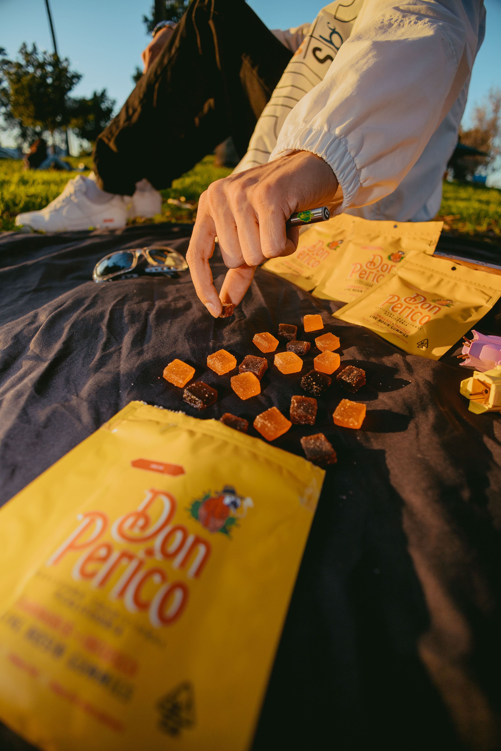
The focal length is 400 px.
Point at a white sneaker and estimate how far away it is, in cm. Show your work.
Location: (76, 212)
Edge pixels: (16, 217), (125, 207)
Size in pixels = sqrt((125 - 16)^2 + (217 - 207)^2) = 109 px
Real size ≈ 23.6 cm
Depth = focal length * real size / size in pixels = 400 * 23.6 / 109 = 86.6 cm
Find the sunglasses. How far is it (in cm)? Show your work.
Location: (139, 263)
Edge pixels: (94, 269), (184, 259)
Size in pixels = sqrt((184 - 94)^2 + (269 - 259)^2) = 91 px
Real size ≈ 13.7 cm
Depth = focal length * real size / size in pixels = 400 * 13.7 / 91 = 60.2 cm
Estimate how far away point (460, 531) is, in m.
0.292
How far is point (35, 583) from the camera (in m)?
0.258
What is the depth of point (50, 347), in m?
0.438
